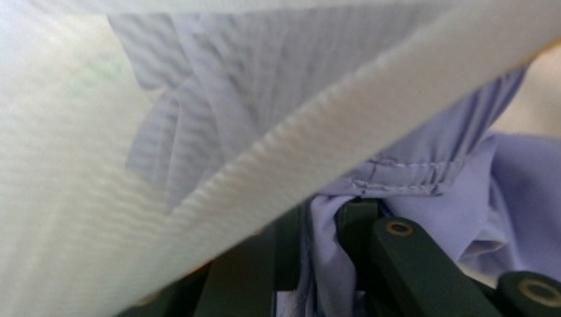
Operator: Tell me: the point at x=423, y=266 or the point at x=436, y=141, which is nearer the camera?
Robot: point at x=423, y=266
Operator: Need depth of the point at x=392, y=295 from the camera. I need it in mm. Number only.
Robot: 64
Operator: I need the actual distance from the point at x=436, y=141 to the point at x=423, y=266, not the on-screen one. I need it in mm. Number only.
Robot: 37
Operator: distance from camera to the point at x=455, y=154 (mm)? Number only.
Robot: 86
